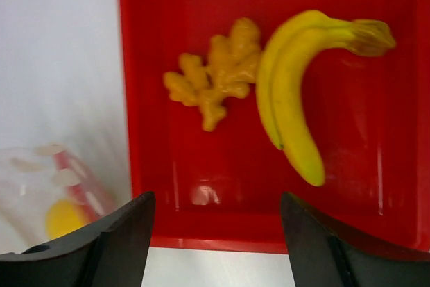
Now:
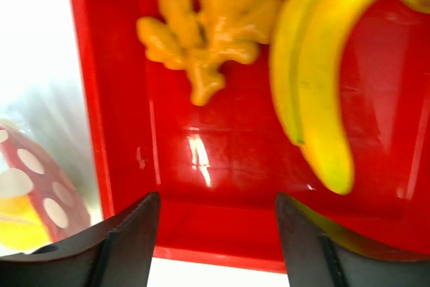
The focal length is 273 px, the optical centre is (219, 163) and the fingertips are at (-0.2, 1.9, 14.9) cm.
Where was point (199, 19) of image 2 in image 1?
[206, 70]
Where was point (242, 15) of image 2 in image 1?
[237, 65]
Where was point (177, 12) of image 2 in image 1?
[191, 66]
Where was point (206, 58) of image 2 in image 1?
[212, 96]
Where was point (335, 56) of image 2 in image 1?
[298, 83]
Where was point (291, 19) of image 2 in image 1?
[267, 62]
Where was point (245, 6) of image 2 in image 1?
[238, 59]
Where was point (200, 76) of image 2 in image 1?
[209, 109]
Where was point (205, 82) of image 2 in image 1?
[212, 112]
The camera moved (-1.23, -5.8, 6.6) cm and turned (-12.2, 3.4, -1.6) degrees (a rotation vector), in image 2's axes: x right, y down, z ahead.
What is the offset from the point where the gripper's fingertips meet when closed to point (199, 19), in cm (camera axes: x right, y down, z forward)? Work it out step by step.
In image 1: (206, 70)
Lens distortion: small, but there's too little parallax to triangulate reliably
Depth by eye ≈ 23.0 cm
Right of the camera ≈ -1.7 cm
Down from the camera ≈ -12.3 cm
Offset = (right, down, depth) - fingertips = (-1.7, -12.3, 23.0) - (-0.2, 1.9, 14.9) = (-1.5, -14.2, 8.1) cm
Would closing now pinch that exact spot? no
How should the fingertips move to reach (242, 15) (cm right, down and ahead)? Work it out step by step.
In image 1: (237, 65)
Lens distortion: small
Without the rotation = (237, 65) rotated by (12.2, -3.4, 1.6) degrees = (226, -6)
Disparity in y = -6 - 15 = -21 px
Pixels from centre = -6 - 163 = -169 px
Depth = (focal length × move down - pixels from centre × move ahead) / disparity = (273 × (-5.8) - (-169) × 6.6) / (-21) = (-1583.4 - (-1115.4)) / (-21) = -468 / (-21) = 22.3 cm
Right of the camera = (x - centre x) × depth / focal length = (242 - 219) × 22.3 / 273 = 1.9 cm
Down from the camera = (y - centre y) × depth / focal length = (15 - 163) × 22.3 / 273 = -12.1 cm
Offset = (right, down, depth) - fingertips = (1.9, -12.1, 22.3) - (-0.2, 1.9, 14.9) = (2.1, -14.0, 7.4) cm
Would closing now pinch that exact spot? no
